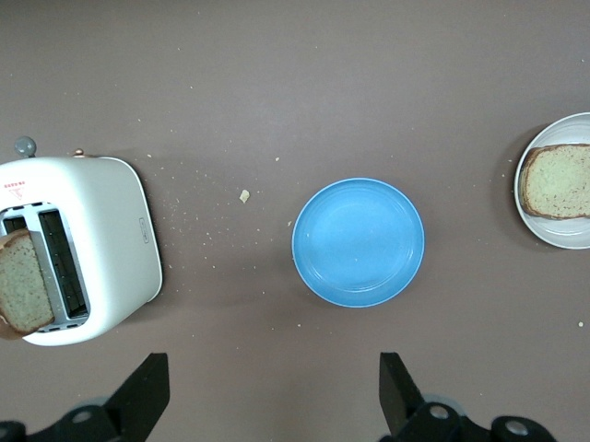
What is the depth gap between the gripper fingertips and the toaster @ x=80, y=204, along the approach direction only? No need to be exact. Roughly 24 centimeters ahead of the tips.
In the gripper's frame, what is the left/right and up/down move toward the toaster? No need to be exact. Move 23 centimeters to the left and 6 centimeters up.
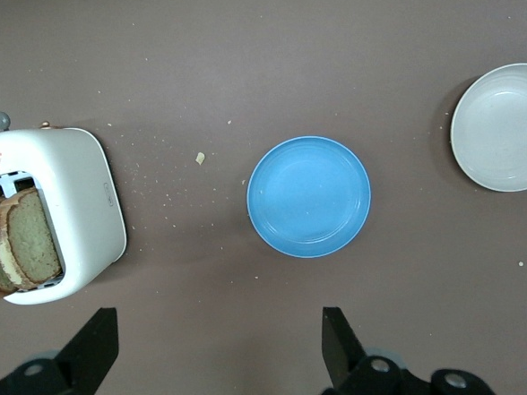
What is the depth gap between the gripper fingertips and the slice @ x=26, y=252, along the approach direction only? No need to be exact. Roughly 22 centimeters ahead of the tips.
In the gripper's frame, what is the left/right and up/down move toward the white toaster? No need to be exact. Move 22 centimeters to the left and 7 centimeters up.
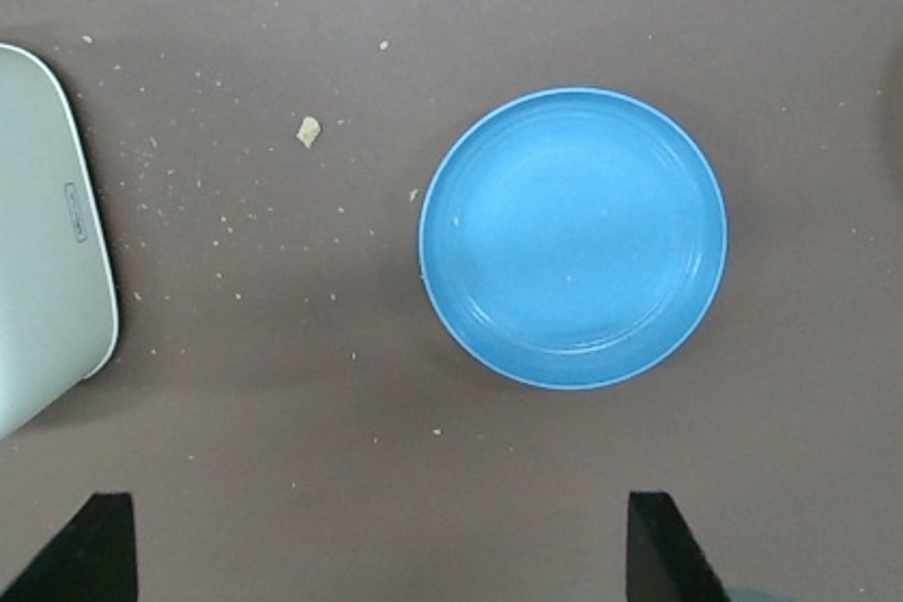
What is the depth gap between the gripper fingertips and the blue plate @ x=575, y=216, along the approach direction only? No need to be exact. Roughly 39 centimeters ahead of the tips.
In the gripper's frame, what is the left/right and up/down move toward the blue plate? No need to be exact. Move 10 centimeters to the right and 1 centimeter up.
